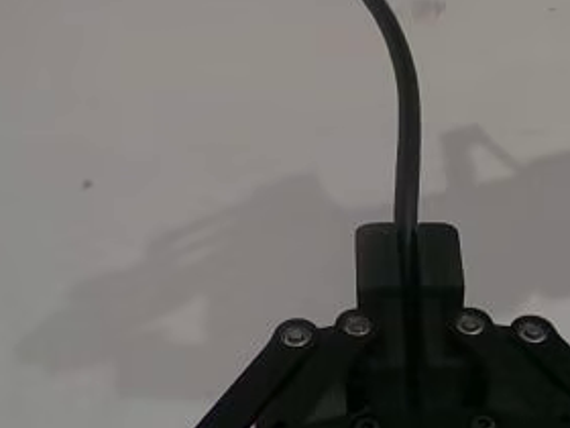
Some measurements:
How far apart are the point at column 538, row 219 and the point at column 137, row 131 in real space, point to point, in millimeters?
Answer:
roughly 208 millimeters
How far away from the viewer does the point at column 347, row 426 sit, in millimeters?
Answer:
roughly 113 millimeters
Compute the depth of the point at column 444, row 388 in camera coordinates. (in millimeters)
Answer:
roughly 139 millimeters
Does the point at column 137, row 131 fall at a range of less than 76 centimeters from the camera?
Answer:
yep
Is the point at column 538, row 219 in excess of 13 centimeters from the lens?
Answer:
yep
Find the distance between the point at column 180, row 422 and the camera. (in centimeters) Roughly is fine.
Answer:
roughly 30 centimeters
